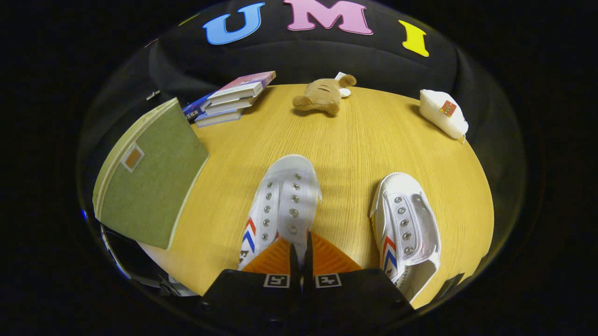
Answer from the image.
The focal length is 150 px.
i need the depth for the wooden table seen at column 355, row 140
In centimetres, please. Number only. 29.8
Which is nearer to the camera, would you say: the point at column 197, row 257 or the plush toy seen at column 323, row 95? point at column 197, row 257
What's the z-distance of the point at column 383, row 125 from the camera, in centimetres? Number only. 32.9
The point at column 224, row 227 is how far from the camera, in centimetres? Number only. 20.3
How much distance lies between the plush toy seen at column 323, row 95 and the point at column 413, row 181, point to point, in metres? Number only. 0.300
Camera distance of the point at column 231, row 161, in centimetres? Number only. 28.8
